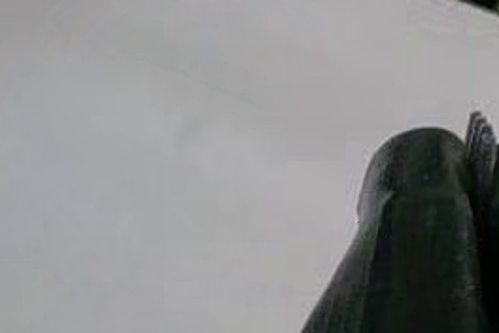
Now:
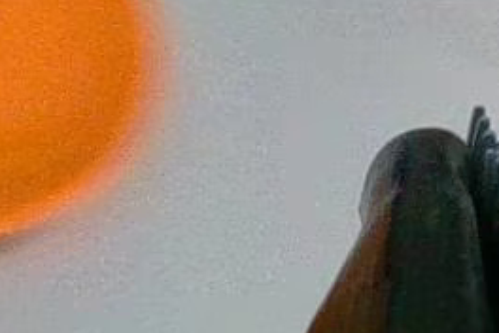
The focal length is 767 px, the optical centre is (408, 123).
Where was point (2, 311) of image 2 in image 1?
out of view
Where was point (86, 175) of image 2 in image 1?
out of view
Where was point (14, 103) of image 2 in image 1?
out of view
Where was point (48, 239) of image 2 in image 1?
out of view
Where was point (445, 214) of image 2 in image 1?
on the gripper
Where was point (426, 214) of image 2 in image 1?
on the gripper
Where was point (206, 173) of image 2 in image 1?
out of view
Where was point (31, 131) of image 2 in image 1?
out of view
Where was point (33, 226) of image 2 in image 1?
out of view
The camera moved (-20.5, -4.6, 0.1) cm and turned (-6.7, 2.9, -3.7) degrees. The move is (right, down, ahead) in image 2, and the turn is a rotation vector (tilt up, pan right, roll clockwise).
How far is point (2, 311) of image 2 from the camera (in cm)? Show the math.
Match in image 1: out of view, so can't triangulate
Estimated depth ≈ 14.7 cm
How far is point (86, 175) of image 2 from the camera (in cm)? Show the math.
Match in image 1: out of view, so can't triangulate
Estimated depth ≈ 17.2 cm
